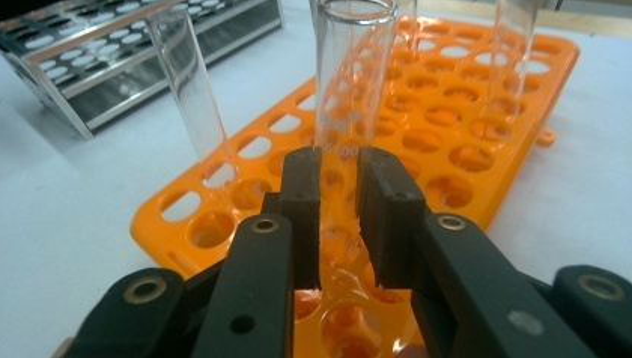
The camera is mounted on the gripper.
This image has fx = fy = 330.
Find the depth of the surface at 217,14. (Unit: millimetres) 316
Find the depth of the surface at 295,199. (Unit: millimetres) 78
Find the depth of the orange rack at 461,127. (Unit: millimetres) 155
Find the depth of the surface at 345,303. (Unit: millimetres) 104
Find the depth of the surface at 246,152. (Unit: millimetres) 170
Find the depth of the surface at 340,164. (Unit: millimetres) 83
